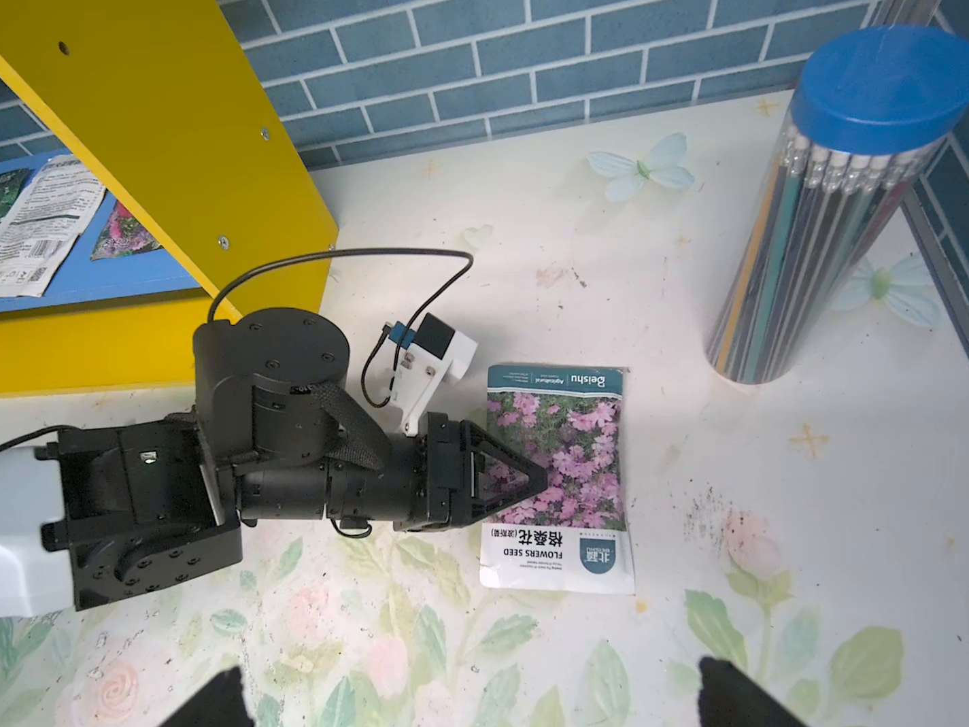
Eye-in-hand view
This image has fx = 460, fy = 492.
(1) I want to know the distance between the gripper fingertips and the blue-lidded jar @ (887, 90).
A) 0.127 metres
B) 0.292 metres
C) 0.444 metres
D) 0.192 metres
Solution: B
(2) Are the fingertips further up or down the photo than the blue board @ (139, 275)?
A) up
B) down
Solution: B
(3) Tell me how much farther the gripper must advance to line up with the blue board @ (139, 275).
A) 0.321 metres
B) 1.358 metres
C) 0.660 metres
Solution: A
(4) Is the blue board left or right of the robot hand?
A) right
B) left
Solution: B
